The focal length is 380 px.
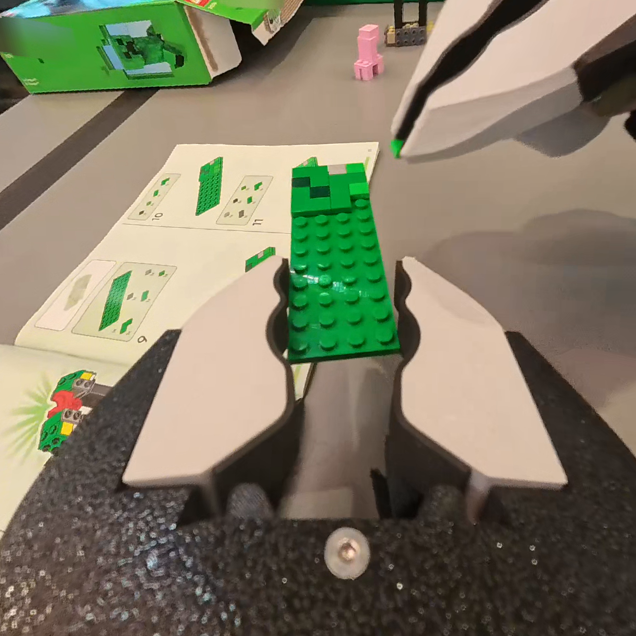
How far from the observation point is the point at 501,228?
21.1cm

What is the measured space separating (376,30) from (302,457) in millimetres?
357

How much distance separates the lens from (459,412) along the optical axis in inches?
2.87

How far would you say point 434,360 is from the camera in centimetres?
8.4

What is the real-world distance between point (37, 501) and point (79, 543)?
1.1 cm

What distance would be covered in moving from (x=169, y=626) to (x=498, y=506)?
0.157ft

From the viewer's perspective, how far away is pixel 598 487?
61 millimetres

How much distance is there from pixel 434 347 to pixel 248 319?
0.046 m

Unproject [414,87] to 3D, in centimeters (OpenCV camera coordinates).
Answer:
(3.3, -7.9, 12.2)

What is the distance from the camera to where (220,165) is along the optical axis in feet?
0.991

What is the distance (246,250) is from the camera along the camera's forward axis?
24.0 cm

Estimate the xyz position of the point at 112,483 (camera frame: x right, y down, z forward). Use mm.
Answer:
(-32, 26, 66)

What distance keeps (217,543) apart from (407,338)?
6.5 centimetres

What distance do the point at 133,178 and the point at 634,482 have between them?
1.177ft

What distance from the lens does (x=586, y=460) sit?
0.211ft

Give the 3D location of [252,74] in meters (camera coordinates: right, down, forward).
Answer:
(-0.069, -0.267, 0.398)

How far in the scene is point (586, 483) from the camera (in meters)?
0.061

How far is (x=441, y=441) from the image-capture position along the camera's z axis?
0.069 meters
